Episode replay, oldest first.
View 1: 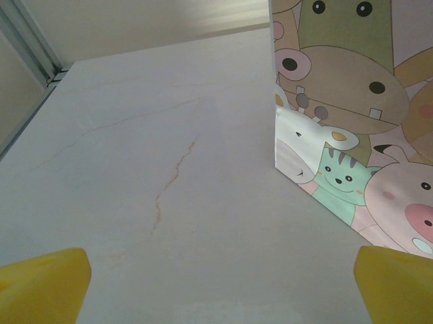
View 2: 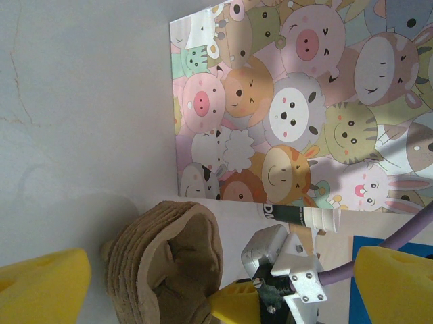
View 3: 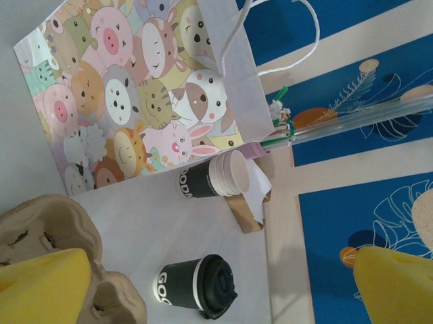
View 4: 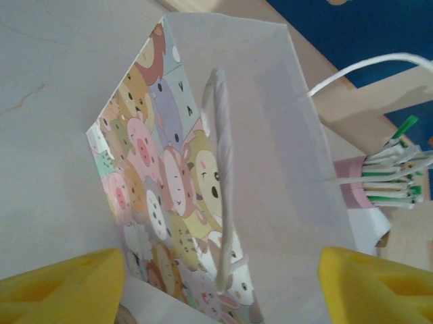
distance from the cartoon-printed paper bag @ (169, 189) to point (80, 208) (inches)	7.7
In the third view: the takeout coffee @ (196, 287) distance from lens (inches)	15.4
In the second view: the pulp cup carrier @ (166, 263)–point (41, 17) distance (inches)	9.0
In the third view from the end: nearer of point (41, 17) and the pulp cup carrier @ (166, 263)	point (41, 17)
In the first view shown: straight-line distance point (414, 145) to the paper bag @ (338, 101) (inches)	1.4
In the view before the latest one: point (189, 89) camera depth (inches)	9.6
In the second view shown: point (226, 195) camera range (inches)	11.4
